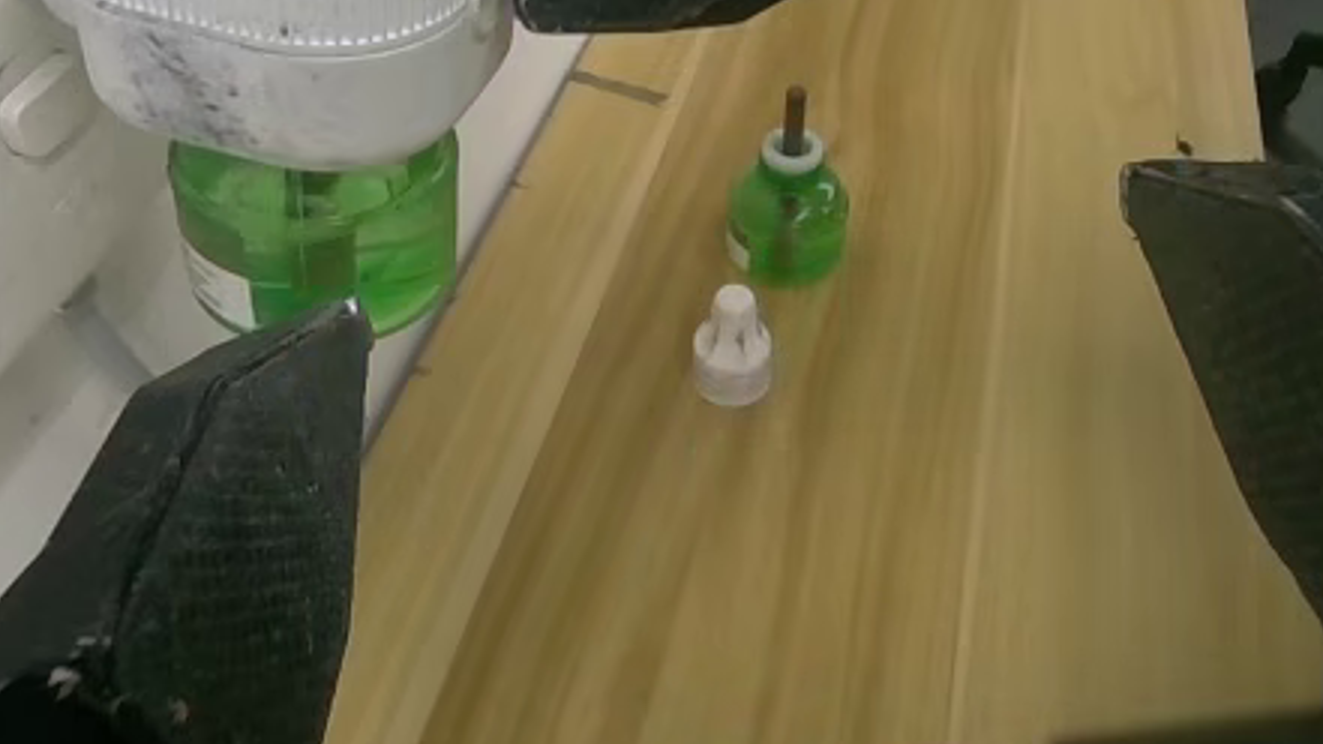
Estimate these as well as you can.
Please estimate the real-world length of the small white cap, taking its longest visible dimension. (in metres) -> Approximately 0.040 metres
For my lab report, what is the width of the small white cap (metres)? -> Approximately 0.026 metres
